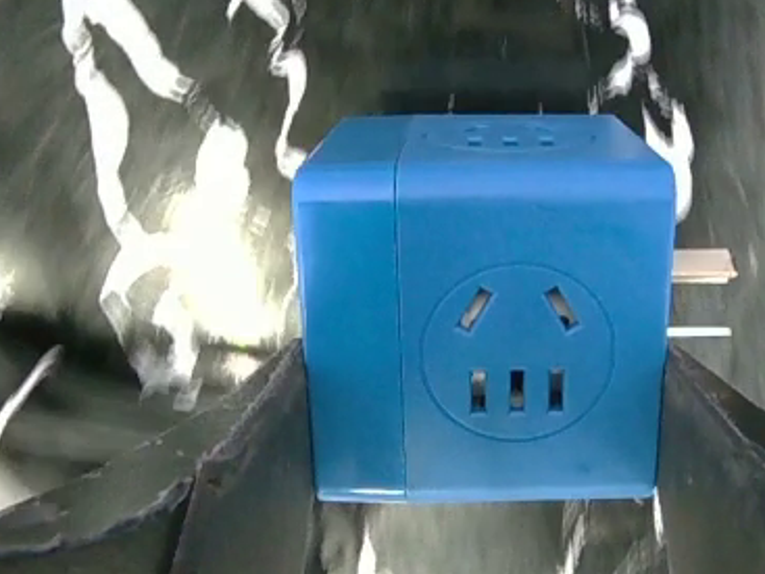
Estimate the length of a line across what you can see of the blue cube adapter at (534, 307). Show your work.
Physical span ≈ 5.8 cm
Edge pixels: (303, 307), (668, 307)
Apparent span = 668 - 303 = 365 px
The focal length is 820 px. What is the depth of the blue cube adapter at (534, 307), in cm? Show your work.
Depth = focal length * physical span / apparent span = 820 * 5.8 / 365 = 13.0 cm
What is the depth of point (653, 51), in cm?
19.4
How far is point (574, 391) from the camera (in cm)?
13.3
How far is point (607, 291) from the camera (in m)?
0.128
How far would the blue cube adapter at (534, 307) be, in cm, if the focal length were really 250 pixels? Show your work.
Depth = focal length * physical span / apparent span = 250 * 5.8 / 365 = 4.0 cm
